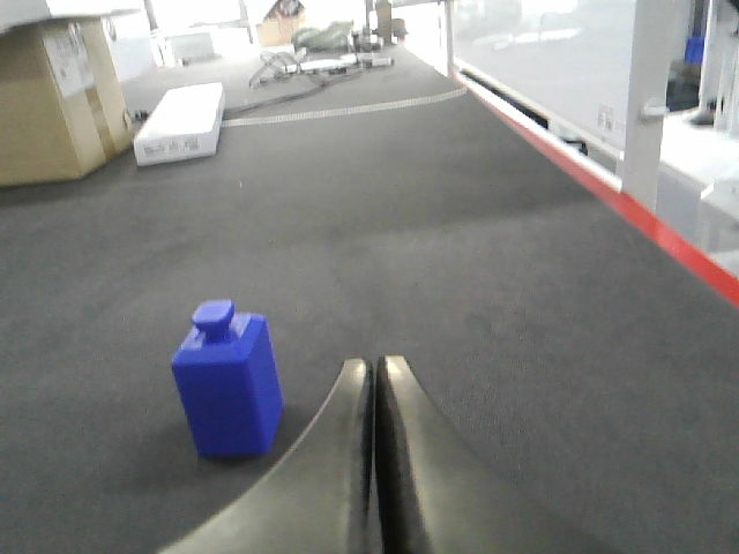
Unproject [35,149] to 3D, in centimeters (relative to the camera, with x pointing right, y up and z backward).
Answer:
(-56.3, 18.4, -96.9)

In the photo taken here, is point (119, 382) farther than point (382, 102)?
No

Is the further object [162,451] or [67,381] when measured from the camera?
[67,381]

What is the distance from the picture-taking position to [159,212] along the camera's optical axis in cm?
78.9

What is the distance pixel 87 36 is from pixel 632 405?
1.09m

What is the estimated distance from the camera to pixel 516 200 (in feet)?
2.25

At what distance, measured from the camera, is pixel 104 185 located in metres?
0.94

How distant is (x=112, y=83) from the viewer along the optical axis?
1.14 meters

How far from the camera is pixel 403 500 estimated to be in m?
0.08

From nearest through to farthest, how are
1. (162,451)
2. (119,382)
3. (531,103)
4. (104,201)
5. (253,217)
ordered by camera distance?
(162,451) → (119,382) → (253,217) → (104,201) → (531,103)

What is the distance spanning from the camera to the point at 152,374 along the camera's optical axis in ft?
1.44

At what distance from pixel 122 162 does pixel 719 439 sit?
104.8cm

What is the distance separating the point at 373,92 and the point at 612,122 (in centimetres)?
85.1

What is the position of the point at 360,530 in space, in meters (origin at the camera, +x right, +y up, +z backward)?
(-0.001, -0.032, -0.069)

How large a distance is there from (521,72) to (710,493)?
3.031ft

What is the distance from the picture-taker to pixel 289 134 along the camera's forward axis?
3.746 ft

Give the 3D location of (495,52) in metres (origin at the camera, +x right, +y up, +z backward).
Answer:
(0.274, 0.449, -1.249)

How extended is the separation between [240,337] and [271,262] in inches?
10.72

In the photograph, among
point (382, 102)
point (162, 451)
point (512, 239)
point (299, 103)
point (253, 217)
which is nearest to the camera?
point (162, 451)

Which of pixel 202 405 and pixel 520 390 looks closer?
pixel 202 405

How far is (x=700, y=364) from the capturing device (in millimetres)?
377

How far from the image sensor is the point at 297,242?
642 millimetres

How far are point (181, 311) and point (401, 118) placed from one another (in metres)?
0.76
